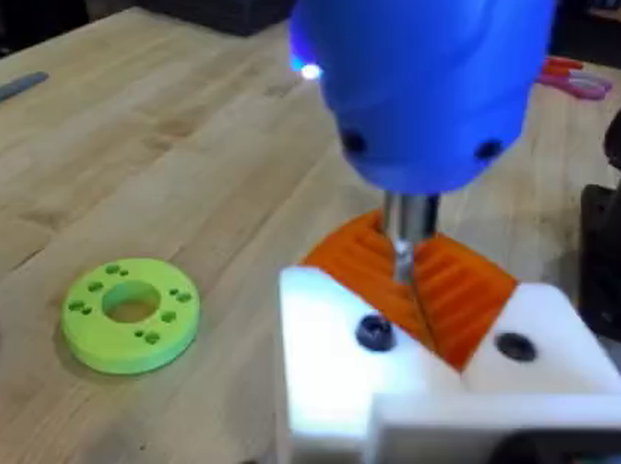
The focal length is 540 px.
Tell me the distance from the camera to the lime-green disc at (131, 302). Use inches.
14.8 inches
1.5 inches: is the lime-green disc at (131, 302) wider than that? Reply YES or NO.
YES
